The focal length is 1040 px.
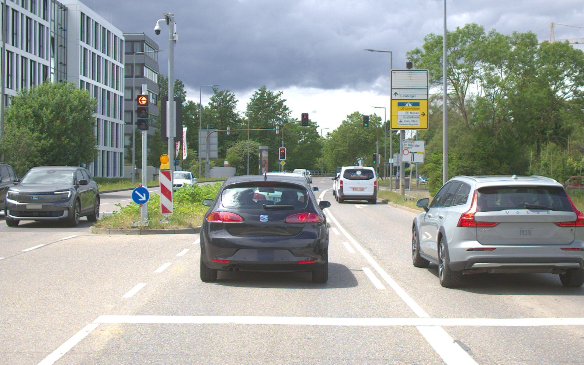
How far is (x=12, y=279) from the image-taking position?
14254mm

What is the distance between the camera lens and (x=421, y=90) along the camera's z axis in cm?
6084

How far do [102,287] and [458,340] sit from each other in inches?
222

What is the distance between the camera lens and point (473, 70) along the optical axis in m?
74.0

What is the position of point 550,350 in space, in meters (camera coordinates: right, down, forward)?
(2.28, 1.49, 9.11)

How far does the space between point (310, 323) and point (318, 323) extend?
0.25 ft

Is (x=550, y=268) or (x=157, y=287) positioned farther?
(x=157, y=287)

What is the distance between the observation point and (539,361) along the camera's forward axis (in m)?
8.48

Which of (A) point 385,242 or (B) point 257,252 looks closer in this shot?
(B) point 257,252

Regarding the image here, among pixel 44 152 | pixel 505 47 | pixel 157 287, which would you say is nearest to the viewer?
pixel 157 287

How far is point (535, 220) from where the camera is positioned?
12637mm

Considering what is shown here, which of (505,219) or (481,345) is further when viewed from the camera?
(505,219)

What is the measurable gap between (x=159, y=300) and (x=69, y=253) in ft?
23.8

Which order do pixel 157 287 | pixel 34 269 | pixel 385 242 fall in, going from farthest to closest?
pixel 385 242 > pixel 34 269 > pixel 157 287

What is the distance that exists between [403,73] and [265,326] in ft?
169

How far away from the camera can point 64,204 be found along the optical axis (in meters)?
27.5

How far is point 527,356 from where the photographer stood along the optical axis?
29.0 ft

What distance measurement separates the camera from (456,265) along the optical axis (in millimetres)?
13389

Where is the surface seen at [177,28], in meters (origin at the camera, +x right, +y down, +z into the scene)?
(-3.50, -4.65, 32.36)

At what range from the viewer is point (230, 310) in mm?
11320

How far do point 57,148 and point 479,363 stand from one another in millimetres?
46660

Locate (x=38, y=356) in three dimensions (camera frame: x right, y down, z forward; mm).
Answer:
(-2056, 1446, 8521)

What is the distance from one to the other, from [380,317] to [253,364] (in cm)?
311
